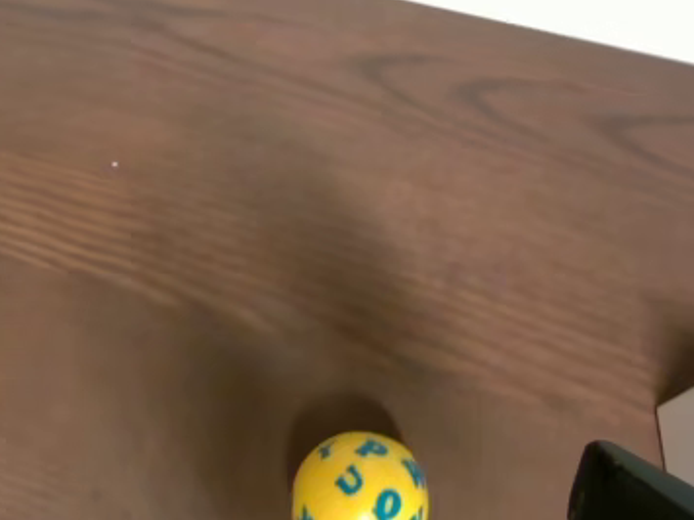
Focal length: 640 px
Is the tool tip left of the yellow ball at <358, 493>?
Yes.
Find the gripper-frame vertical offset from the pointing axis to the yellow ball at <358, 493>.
Down by 14.8 centimetres.
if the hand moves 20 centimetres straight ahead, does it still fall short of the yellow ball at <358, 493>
No.
